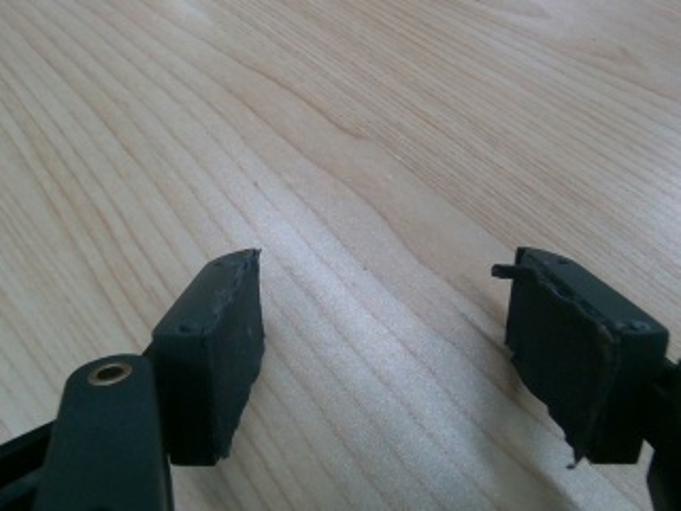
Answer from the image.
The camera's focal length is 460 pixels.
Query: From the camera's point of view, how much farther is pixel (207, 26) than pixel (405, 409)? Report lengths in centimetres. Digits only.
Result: 7.1
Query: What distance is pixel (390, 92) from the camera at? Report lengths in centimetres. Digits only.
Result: 15.1
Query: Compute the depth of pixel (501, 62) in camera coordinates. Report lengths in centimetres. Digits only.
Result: 15.8
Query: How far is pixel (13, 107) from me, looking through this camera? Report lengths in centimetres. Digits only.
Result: 15.0
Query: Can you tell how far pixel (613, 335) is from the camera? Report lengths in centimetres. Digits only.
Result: 6.3
